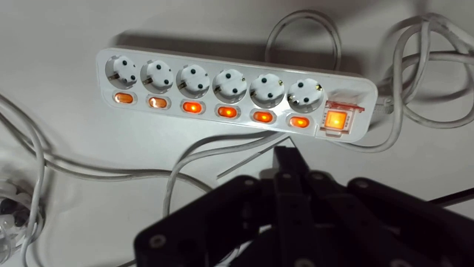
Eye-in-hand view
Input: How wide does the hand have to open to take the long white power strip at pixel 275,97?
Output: The width across the long white power strip at pixel 275,97 works out to 72 millimeters.
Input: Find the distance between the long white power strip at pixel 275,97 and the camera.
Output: From where the picture was taken, the long white power strip at pixel 275,97 is about 320 millimeters away.
